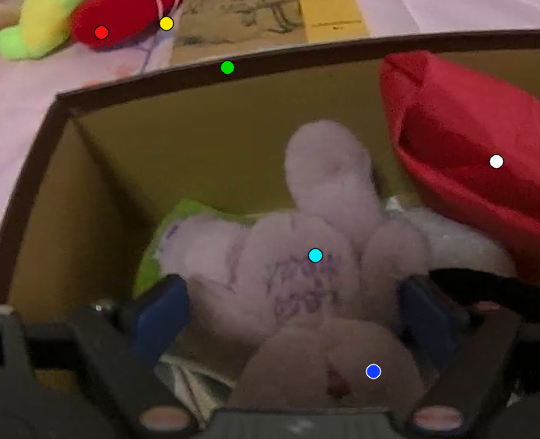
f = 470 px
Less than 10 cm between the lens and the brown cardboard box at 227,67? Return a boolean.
false
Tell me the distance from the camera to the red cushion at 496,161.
15.9 cm
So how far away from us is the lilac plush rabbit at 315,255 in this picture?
14.1 cm
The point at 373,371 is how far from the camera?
11.8 cm
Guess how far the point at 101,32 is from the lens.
43.0 cm
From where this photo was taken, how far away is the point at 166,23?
45.9 cm
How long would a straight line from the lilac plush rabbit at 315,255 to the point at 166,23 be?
40.6 cm
